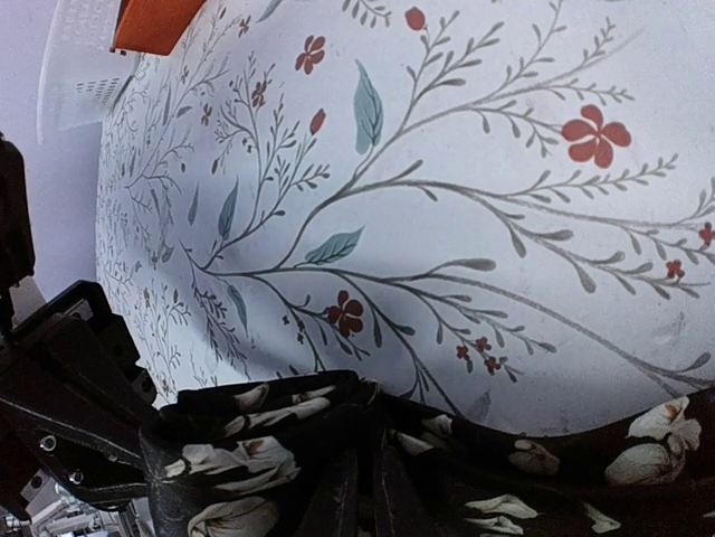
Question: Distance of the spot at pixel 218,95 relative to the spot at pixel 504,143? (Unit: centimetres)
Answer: About 16.1 cm.

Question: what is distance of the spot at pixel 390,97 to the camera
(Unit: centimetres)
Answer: About 10.4 cm.

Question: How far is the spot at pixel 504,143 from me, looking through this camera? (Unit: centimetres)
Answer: About 8.2 cm.

